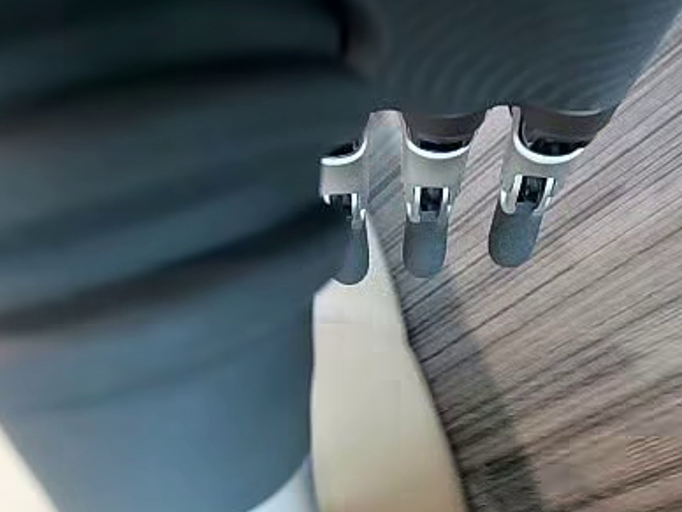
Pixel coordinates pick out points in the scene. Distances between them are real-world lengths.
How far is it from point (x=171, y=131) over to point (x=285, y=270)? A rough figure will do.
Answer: 2 centimeters
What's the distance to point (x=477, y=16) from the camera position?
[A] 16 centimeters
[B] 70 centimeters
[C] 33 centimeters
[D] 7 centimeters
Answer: D
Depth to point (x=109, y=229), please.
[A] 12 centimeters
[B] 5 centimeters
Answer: B
